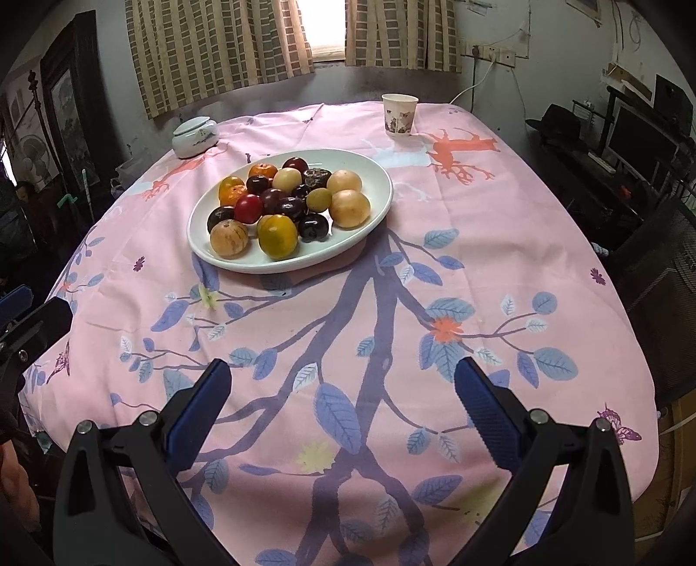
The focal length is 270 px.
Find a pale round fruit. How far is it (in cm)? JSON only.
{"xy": [349, 209], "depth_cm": 26.9}
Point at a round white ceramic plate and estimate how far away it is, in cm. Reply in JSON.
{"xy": [378, 187], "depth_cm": 31.0}
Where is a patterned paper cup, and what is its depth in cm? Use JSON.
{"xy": [399, 107], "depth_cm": 41.5}
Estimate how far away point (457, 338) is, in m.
0.196
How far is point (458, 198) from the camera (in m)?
0.312
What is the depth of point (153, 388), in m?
0.183
